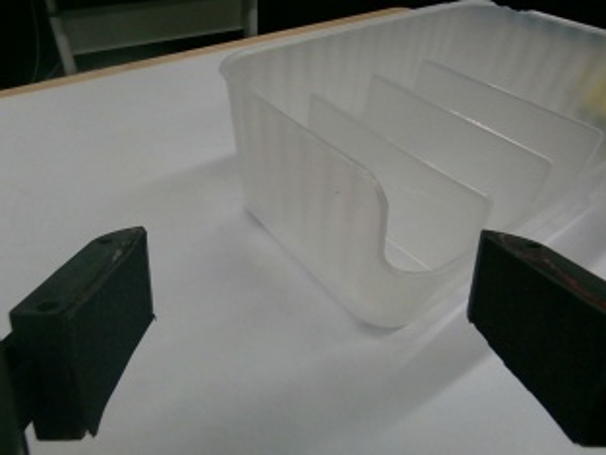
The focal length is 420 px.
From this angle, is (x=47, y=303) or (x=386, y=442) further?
(x=386, y=442)

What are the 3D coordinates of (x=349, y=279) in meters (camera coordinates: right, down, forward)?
(0.021, 0.024, 0.196)

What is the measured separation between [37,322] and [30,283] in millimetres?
183

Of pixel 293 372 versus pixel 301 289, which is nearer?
pixel 293 372

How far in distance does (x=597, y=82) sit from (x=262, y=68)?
0.717 ft

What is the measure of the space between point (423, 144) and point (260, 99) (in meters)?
0.126

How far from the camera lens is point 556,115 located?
0.250 meters

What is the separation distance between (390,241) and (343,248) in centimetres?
7.5

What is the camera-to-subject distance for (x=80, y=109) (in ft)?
1.131

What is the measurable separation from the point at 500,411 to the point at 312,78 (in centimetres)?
20.2

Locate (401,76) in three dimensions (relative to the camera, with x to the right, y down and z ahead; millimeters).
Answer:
(71, -109, 310)

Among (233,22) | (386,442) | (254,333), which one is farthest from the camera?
(233,22)

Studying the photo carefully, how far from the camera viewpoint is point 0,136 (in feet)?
1.009

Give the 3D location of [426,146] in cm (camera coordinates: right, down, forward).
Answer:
(7.6, -5.1, 26.8)

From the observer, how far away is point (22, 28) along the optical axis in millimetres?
1364

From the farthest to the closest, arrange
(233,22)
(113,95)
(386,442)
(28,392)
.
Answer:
(233,22) → (113,95) → (386,442) → (28,392)

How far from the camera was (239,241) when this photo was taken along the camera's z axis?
246 millimetres

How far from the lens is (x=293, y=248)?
0.759 feet

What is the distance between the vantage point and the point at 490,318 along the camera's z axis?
95 millimetres

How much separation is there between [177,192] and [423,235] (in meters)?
0.156

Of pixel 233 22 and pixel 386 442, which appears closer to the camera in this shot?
pixel 386 442

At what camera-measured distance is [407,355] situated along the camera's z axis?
0.200m

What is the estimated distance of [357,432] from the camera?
172 millimetres
